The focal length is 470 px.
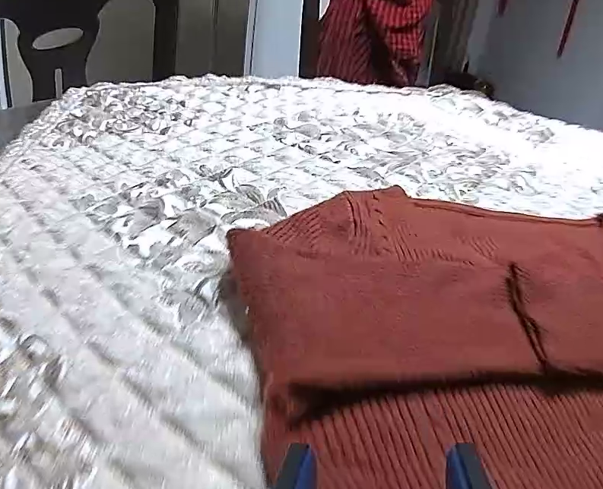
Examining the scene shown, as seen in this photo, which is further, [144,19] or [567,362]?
[144,19]

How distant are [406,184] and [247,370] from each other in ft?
0.729

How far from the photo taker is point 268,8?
5.371 feet

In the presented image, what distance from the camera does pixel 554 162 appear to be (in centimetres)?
46.3

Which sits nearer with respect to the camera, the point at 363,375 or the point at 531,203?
the point at 363,375

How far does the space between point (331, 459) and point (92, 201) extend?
25.6cm

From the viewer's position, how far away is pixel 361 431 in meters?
0.166

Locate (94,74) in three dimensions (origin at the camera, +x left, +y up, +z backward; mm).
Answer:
(346, 292, -690)

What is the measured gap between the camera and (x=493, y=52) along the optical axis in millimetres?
3025

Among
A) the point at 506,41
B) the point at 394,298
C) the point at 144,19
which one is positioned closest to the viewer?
the point at 394,298

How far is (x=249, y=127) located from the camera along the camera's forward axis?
0.444 meters

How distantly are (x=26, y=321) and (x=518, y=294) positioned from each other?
26.7 centimetres

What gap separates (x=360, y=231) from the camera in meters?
0.279

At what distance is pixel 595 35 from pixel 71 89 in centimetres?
253.4

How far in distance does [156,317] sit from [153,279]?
3.2cm

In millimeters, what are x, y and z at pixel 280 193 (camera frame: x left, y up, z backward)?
(16, 37, -339)

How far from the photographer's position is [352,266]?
0.839 ft

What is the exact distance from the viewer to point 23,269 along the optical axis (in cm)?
25.4

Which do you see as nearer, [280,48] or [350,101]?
[350,101]

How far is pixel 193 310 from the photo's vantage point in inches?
9.16

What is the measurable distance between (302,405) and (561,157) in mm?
458

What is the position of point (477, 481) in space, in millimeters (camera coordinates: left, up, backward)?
(-37, -50, -86)

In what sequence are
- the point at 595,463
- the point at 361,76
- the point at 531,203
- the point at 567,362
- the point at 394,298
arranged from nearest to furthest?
the point at 595,463
the point at 567,362
the point at 394,298
the point at 531,203
the point at 361,76
